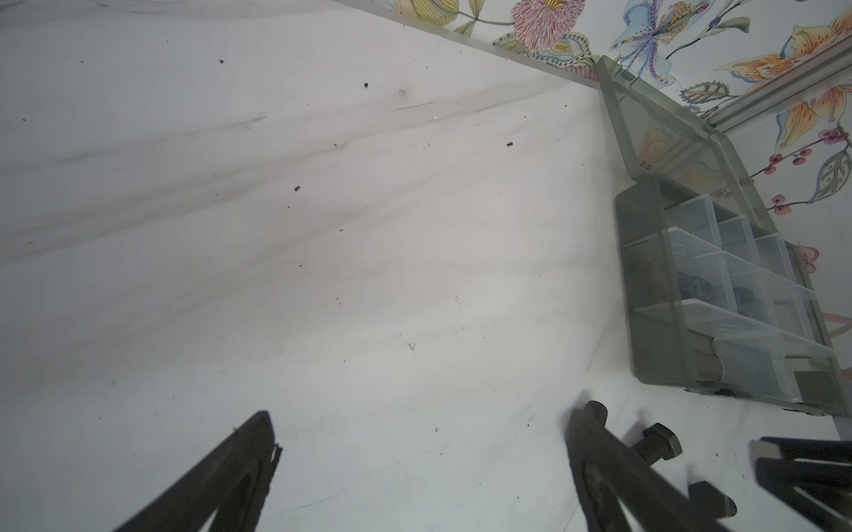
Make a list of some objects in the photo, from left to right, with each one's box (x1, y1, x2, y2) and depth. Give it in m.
1. black bolt: [631, 423, 682, 466]; 0.243 m
2. black plastic part: [688, 481, 737, 519]; 0.247 m

